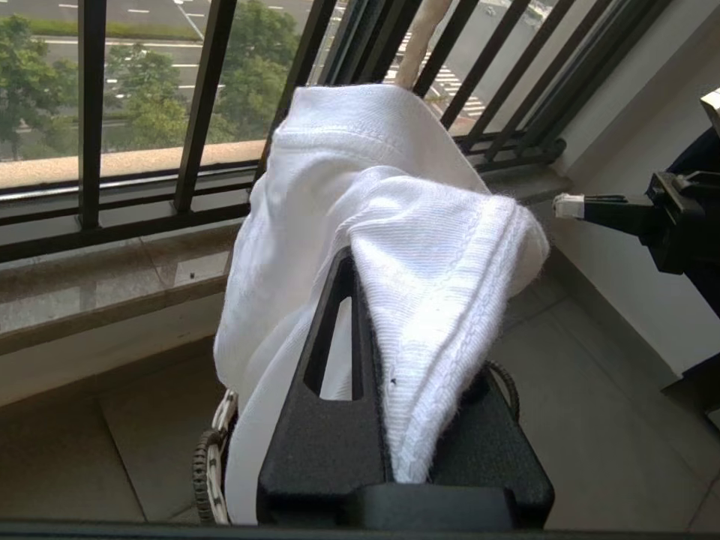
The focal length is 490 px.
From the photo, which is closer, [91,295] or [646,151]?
[91,295]

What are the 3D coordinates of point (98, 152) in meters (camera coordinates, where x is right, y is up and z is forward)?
(-0.303, 0.136, 0.547)

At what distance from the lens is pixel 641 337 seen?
142.6 cm

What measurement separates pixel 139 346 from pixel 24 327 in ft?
0.725

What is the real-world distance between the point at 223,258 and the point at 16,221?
0.900ft

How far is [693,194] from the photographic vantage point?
0.380m

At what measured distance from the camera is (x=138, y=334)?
74.0 cm

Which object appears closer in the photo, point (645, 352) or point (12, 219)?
point (12, 219)

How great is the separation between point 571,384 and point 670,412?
321 millimetres

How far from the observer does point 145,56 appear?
534 millimetres

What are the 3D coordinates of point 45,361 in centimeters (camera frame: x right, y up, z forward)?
(-44.2, -12.9, 65.4)

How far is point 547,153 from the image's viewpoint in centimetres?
133.9

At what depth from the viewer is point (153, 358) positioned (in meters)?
0.825

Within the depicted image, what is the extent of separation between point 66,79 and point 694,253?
24.25 inches

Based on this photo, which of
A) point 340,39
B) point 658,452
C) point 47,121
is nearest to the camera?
point 47,121

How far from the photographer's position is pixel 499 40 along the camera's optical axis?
32.91 inches

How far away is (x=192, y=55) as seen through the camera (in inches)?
22.24

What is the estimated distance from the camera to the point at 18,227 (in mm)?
571

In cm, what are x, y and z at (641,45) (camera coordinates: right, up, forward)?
(65.2, 52.2, 115.9)

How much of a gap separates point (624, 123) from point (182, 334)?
118.6cm

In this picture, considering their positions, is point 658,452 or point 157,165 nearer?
point 157,165

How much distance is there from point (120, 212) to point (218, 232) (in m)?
0.160

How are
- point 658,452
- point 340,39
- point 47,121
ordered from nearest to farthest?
point 47,121
point 340,39
point 658,452
